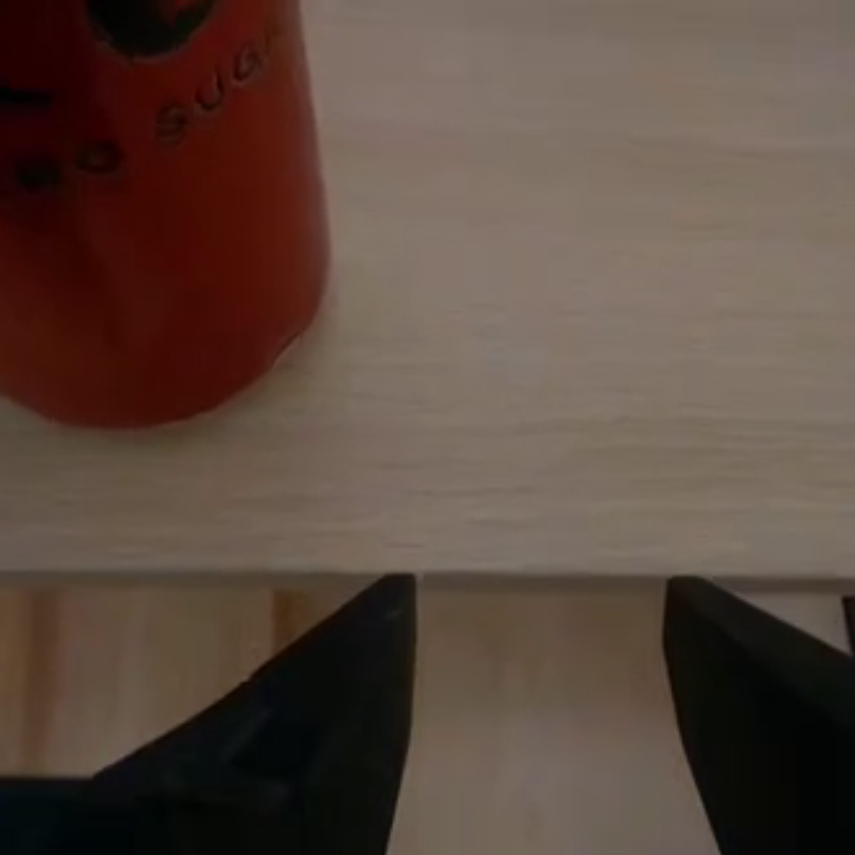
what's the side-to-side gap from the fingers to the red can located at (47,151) Best guess: 5 centimetres left.
